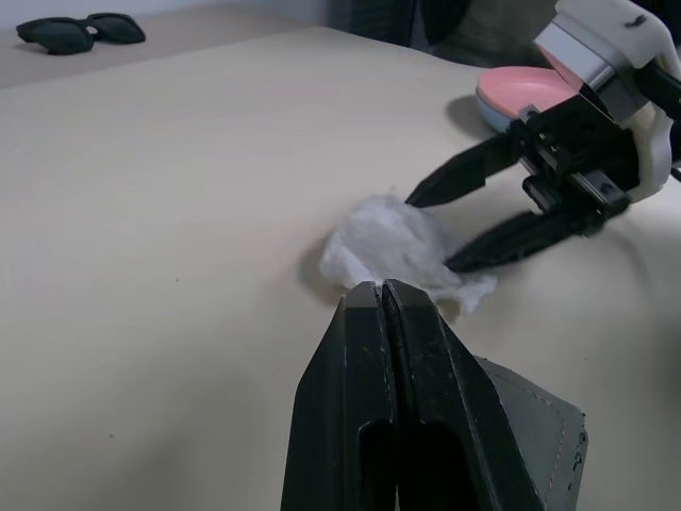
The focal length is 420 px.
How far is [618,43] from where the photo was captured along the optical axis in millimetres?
143

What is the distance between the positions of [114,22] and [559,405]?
1.994 ft

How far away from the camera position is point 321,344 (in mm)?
74

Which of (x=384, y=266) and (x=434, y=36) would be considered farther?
(x=434, y=36)

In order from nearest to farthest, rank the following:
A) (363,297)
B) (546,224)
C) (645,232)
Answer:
1. (363,297)
2. (546,224)
3. (645,232)

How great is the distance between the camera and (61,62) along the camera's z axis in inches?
17.41

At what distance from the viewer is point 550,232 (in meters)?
0.197

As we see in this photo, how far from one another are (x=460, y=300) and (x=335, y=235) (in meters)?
0.071

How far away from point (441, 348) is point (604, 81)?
0.142 meters

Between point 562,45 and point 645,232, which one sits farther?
point 645,232

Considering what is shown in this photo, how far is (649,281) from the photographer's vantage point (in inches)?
9.79

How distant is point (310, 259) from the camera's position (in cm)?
23.3

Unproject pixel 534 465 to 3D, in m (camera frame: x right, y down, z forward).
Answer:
(0.056, 0.060, 0.120)

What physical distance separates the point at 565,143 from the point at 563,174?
0.056ft

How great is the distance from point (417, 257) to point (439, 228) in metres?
0.028

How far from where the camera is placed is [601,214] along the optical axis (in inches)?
7.52

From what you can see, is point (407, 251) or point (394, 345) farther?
point (407, 251)

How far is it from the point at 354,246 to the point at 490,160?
98mm

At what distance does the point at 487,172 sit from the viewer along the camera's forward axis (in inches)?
9.76

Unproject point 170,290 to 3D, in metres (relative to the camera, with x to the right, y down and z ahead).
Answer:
(-0.083, 0.015, 0.204)

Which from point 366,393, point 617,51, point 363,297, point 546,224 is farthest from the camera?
point 546,224

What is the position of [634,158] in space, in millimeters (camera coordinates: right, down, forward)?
(139, -48, 198)

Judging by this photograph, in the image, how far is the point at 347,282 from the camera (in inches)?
8.12
